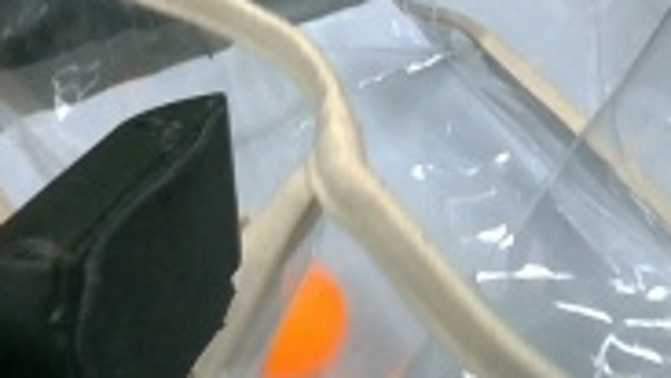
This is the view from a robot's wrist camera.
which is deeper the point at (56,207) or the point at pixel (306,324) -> The point at pixel (306,324), by depth.
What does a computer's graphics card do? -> It produces the images that are shown on the screen.
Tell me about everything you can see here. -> Shiny, see-through plastic covers much of the view, with beige edging running along it in curved strips. A dark, blocky object sits at the lower left, and a bright orange rounded shape shows near the bottom. The background is mostly pale grey, with a darker area at the upper left.
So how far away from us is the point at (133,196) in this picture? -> 7.7 cm.
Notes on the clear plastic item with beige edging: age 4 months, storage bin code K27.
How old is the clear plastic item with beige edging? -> 4 months
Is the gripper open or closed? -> It isn't possible to tell, because a pair of gripper fingers can't be clearly made out.
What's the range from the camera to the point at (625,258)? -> Around 31.8 cm.
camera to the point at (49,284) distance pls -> It's about 6.8 cm away.
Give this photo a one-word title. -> Plastic
